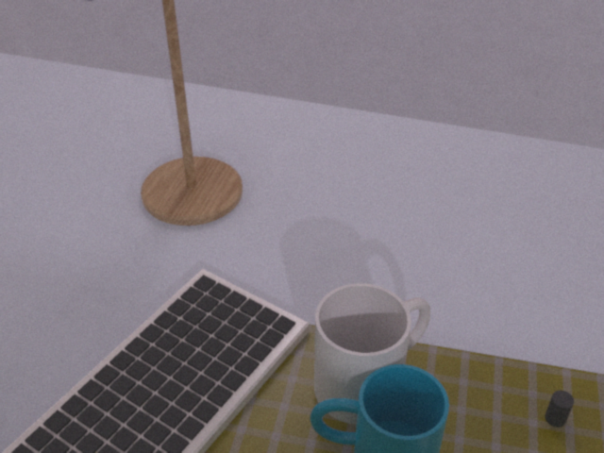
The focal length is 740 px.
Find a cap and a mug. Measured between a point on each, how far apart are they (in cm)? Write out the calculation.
Cap: at (559, 409), depth ≈ 60.9 cm
Mug: at (394, 411), depth ≈ 61.6 cm
Offset in the image plane ≈ 13.5 cm
Depth offset = 61.6 − 60.9 = 0.7 cm
Distance = √(offset in the image plane² + depth offset²) = √(13.5² + 0.7²) = 13.5 cm
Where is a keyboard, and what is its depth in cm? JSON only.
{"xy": [173, 377], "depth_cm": 64.3}
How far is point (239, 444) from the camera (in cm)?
61.3
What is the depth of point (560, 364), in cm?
67.4
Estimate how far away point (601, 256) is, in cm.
78.0
